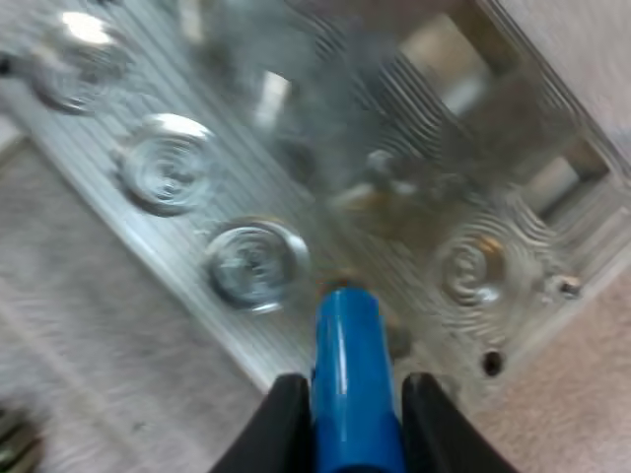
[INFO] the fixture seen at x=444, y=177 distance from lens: 10 in
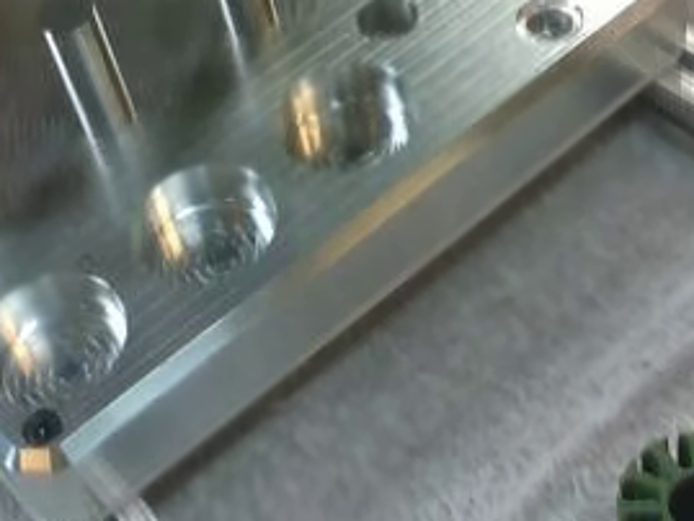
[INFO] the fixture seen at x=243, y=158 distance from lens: 17 in
